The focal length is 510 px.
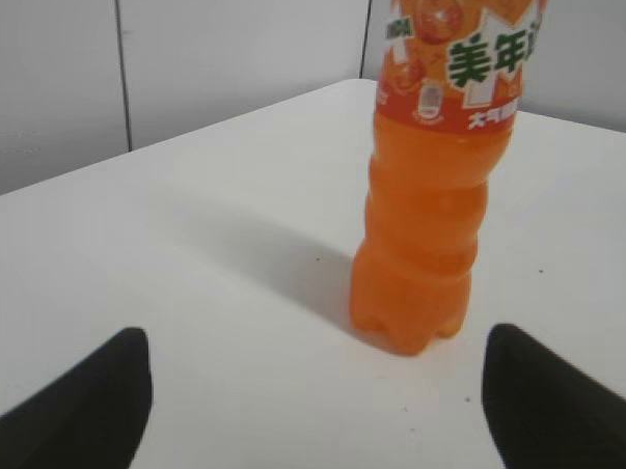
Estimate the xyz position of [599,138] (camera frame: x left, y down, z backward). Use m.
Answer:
(-0.317, -0.107, -0.571)

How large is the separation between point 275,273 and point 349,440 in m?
0.120

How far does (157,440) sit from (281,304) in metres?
0.100

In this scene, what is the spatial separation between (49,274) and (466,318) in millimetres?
232

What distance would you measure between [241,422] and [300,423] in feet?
0.078

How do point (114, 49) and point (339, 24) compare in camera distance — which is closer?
point (114, 49)

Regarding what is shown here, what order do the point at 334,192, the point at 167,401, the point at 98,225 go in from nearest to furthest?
the point at 167,401 → the point at 98,225 → the point at 334,192

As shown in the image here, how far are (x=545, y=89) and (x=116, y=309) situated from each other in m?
0.636

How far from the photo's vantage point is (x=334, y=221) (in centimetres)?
36.6

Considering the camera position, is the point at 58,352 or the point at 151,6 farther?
the point at 151,6

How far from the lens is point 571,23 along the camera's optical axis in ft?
2.099

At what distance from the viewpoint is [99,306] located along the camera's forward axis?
26.4cm

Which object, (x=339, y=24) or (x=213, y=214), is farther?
(x=339, y=24)

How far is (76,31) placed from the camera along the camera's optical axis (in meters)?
0.433

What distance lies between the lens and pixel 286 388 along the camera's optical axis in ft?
0.748

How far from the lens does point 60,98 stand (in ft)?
1.448

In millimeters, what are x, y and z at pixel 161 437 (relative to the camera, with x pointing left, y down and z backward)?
(58, 78, -200)

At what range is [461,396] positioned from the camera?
0.765 feet

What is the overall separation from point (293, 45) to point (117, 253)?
47.7 cm

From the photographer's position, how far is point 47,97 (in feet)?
1.415

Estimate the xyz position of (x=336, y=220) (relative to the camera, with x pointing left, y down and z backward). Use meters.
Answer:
(-0.017, -0.010, -0.368)

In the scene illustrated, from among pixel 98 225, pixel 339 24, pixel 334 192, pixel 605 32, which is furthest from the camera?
pixel 339 24

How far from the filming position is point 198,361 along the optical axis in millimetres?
237
